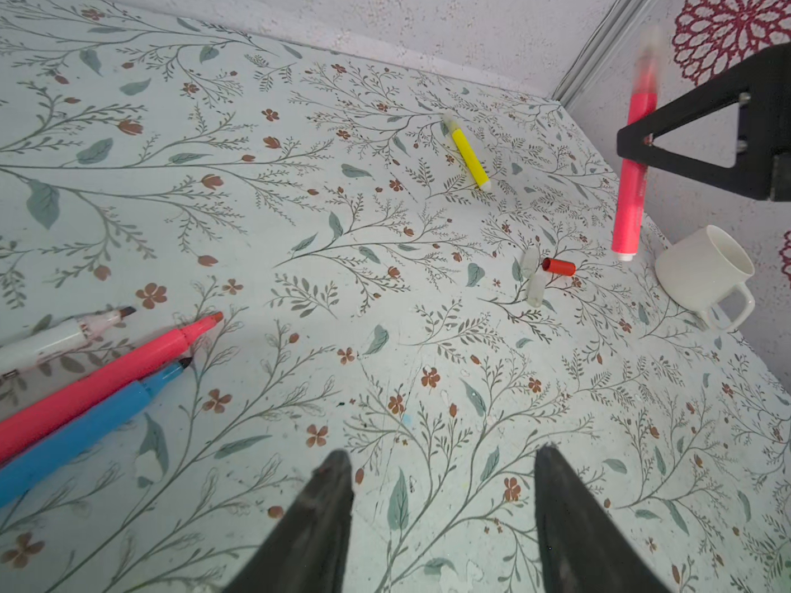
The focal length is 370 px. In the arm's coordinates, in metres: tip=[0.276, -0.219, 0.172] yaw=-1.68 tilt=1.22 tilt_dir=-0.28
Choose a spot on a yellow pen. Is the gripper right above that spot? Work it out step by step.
Yellow pen: at (481, 177)
Where the gripper would land: (309, 545)
Gap right in the picture ≈ 0.128 m
Gap up in the picture ≈ 0.360 m
Picture right, in the arm's axes = (cos(yaw), sin(yaw)) = (cos(-1.68), sin(-1.68)) = (-0.109, -0.994)
Picture up, in the arm's axes = (-sin(yaw), cos(yaw)) = (0.994, -0.109)
Move = gap right × picture right + gap up × picture up = 0.128 × (-0.109, -0.994) + 0.360 × (0.994, -0.109) = (0.344, -0.166) m
Target = tip + move = (0.276, -0.219) + (0.344, -0.166) = (0.620, -0.385) m
Distance to move = √(0.344² + (-0.166)²) = 0.382 m
Lined up (within 0.02 m)? 0.382 ≥ 0.02, so no
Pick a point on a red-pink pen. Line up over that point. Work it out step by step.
Red-pink pen: at (633, 170)
Where the gripper would land: (309, 545)
Gap right in the picture ≈ 0.129 m
Gap up in the picture ≈ 0.173 m
Picture right, in the arm's axes = (cos(yaw), sin(yaw)) = (cos(-1.68), sin(-1.68)) = (-0.109, -0.994)
Picture up, in the arm's axes = (-sin(yaw), cos(yaw)) = (0.994, -0.109)
Move = gap right × picture right + gap up × picture up = 0.129 × (-0.109, -0.994) + 0.173 × (0.994, -0.109) = (0.158, -0.147) m
Target = tip + move = (0.276, -0.219) + (0.158, -0.147) = (0.434, -0.366) m
Distance to move = √(0.158² + (-0.147)²) = 0.216 m
Lined up before the move (within 0.02 m)? 0.216 ≥ 0.02, so no
